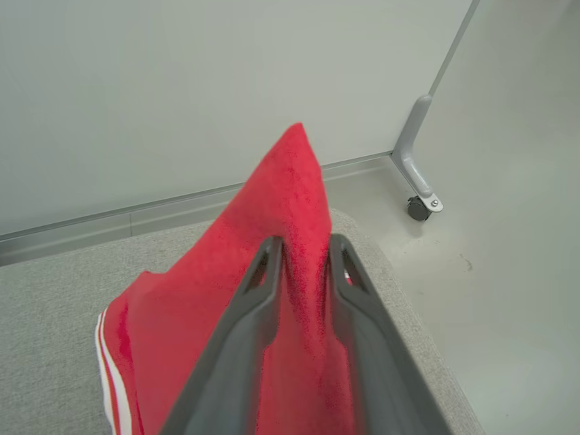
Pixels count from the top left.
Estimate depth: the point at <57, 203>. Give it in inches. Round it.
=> About 24 inches from the camera.
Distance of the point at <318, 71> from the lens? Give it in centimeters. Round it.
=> I'd say 59 centimeters.
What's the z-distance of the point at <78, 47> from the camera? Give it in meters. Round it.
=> The depth is 0.43 meters.
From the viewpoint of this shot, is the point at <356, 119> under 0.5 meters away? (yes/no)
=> No.
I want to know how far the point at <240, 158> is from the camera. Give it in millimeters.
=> Maybe 709 millimeters.
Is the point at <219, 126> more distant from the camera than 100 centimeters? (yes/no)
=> No.
